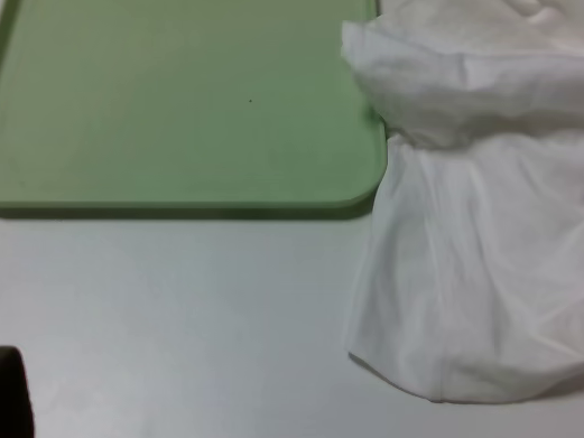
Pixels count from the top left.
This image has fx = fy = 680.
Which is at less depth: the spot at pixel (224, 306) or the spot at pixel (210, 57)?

the spot at pixel (224, 306)

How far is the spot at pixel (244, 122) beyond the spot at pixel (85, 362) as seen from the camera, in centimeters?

32.3 centimeters

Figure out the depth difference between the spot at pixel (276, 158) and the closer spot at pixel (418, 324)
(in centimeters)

5.6 centimeters

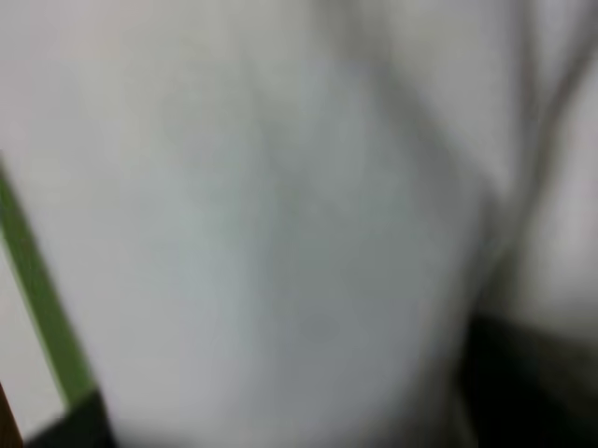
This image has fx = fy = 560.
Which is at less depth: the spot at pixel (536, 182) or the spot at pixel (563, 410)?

the spot at pixel (563, 410)

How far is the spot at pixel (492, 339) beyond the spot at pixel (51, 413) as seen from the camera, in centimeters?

2.7 centimeters

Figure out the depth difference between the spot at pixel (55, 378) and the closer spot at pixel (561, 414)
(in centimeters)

13.1 centimeters

